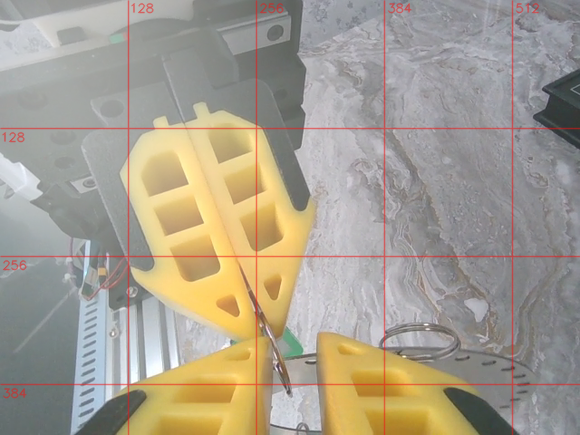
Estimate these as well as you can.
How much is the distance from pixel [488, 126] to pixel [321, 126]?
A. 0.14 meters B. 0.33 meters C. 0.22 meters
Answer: C
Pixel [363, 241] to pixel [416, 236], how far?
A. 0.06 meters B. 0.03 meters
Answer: A
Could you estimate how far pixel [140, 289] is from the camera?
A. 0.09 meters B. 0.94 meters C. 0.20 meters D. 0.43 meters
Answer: D
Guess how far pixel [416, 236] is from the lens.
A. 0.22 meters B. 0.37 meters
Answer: B
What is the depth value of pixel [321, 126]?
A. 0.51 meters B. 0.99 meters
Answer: A
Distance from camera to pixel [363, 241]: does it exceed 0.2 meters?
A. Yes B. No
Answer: A
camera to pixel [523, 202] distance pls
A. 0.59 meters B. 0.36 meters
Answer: B
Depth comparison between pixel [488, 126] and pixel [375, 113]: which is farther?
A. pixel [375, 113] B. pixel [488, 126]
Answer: A
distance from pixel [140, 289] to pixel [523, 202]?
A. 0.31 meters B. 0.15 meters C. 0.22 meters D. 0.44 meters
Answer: D
